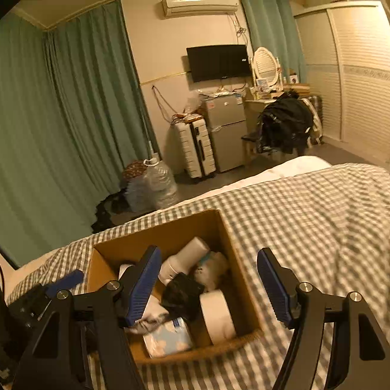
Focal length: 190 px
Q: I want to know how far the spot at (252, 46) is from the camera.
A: 1.626 m
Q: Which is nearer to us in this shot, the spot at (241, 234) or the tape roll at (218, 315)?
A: The tape roll at (218, 315)
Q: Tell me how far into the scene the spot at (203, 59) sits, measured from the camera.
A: 1.600 m
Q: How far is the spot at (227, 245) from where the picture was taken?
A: 0.245 m
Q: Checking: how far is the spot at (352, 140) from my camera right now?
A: 1.601 m
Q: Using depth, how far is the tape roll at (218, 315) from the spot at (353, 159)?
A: 2.349 m
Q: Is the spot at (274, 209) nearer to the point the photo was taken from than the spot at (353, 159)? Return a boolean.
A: True
